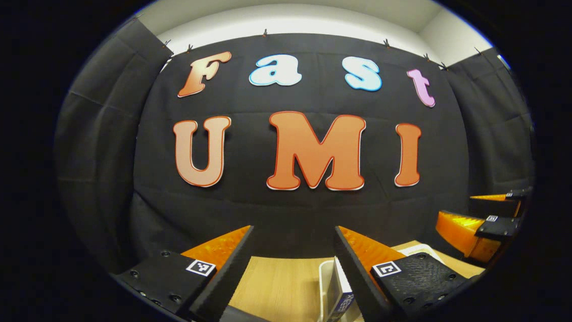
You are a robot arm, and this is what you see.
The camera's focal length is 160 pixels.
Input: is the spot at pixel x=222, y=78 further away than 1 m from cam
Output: nope
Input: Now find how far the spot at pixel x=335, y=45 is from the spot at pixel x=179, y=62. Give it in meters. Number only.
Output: 1.007
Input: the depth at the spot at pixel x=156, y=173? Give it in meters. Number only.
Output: 0.668
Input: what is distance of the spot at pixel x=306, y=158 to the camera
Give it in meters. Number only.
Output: 0.602
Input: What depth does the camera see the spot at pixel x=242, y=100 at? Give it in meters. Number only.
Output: 0.647
